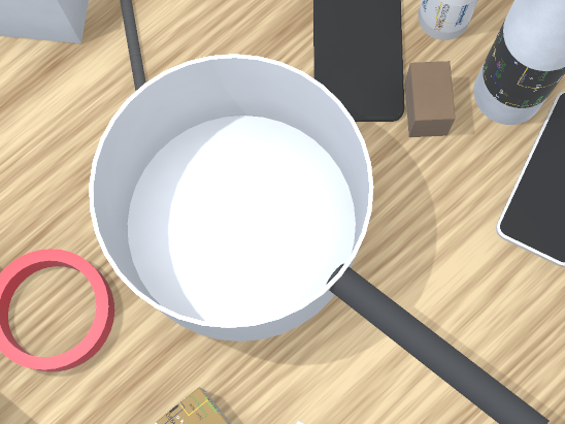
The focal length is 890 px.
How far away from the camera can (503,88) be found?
69.9 cm

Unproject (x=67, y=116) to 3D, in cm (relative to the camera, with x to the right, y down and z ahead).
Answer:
(-18.3, -8.1, 76.9)

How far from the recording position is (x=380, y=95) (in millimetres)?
760

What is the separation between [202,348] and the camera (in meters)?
0.72

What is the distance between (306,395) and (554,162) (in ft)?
0.93

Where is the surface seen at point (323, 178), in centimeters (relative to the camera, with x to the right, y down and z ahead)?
(3.4, -2.8, 74.7)

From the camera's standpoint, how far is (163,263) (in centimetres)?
73.1

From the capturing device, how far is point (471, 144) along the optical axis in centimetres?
75.6

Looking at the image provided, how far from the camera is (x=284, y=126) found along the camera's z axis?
0.76 metres

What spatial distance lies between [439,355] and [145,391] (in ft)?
0.83

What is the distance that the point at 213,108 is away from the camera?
2.428 feet

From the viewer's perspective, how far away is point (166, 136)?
74.5cm

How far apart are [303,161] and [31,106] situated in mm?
237

